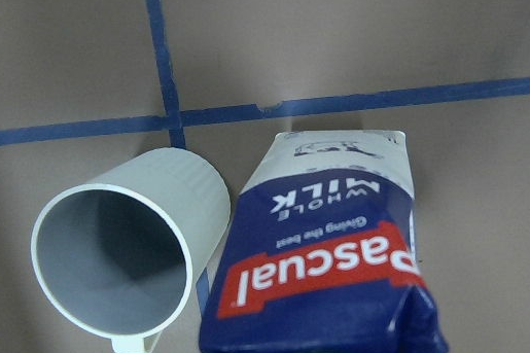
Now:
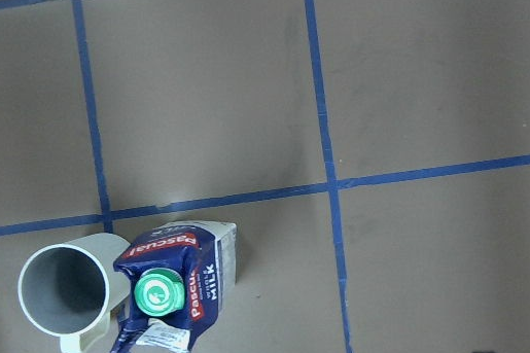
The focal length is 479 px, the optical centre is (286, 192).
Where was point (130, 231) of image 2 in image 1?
[215, 144]
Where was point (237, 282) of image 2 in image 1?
hidden
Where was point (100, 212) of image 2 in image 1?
[163, 113]
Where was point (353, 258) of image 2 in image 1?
out of view
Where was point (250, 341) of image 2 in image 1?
hidden
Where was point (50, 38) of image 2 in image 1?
out of view
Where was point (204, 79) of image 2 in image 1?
out of view
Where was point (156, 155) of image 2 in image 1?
[260, 14]
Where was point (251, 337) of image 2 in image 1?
hidden
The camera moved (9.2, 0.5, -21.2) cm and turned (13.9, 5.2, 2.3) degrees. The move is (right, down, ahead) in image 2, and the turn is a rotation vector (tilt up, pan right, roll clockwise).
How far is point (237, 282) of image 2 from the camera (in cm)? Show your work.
In image 1: hidden, so can't triangulate
Depth ≈ 51.4 cm
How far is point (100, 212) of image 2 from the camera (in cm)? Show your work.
In image 1: (163, 113)
Lens distortion: small
Without the rotation = (163, 113) rotated by (-13.9, -5.2, -2.3) degrees = (116, 235)
Shift in y = 235 − 212 = 23 px
Pixels from centre = 235 − 192 = 43 px
Depth = (focal length × move down − pixels from centre × move ahead) / shift = (479 × 0.5 − 43 × (-21.2)) / 23 = (239.5 − (-911.6)) / 23 = 1151.1 / 23 = 50.0 cm
